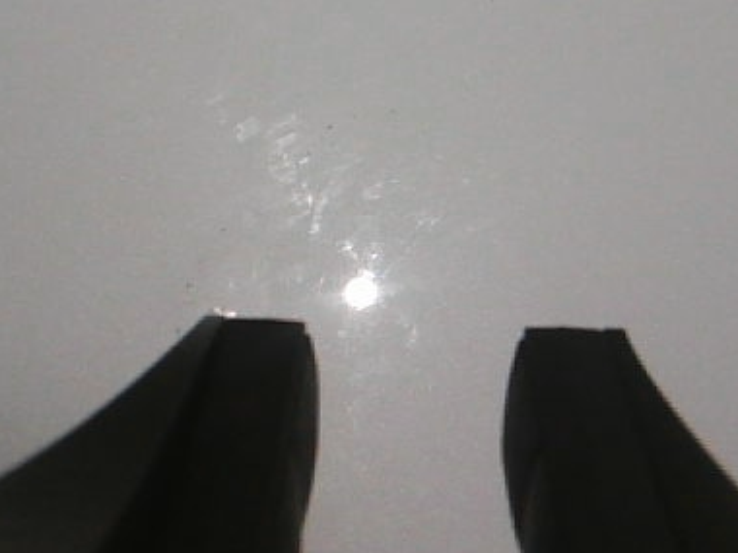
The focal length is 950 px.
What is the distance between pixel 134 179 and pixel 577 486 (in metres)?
0.371

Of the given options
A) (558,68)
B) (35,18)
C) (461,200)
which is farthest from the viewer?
(35,18)

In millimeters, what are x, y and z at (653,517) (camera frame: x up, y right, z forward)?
(-20, 24, 83)

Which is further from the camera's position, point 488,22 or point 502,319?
point 488,22

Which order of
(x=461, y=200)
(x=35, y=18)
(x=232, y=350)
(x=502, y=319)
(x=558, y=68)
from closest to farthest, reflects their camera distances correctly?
(x=232, y=350), (x=502, y=319), (x=461, y=200), (x=558, y=68), (x=35, y=18)

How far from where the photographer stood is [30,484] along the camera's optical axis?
8.3 cm

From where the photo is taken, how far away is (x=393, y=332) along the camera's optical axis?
377 mm

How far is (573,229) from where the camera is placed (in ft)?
1.288

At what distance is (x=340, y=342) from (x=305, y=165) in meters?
0.091

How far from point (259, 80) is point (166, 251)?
3.99 inches

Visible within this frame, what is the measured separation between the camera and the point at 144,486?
0.083 meters

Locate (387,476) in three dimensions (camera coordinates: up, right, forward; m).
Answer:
(-0.070, 0.007, 0.348)

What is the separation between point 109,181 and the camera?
433 mm

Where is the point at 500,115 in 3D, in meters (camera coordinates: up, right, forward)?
(0.074, 0.060, 0.429)

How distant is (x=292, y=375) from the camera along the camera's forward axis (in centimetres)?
10.4

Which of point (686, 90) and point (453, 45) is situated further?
point (453, 45)

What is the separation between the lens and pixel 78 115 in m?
0.457

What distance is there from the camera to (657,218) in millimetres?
392

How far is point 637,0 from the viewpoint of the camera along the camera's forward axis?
1.509ft

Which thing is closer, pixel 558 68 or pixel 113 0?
pixel 558 68

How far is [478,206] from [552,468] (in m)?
0.319

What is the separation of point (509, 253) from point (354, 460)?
4.14 inches
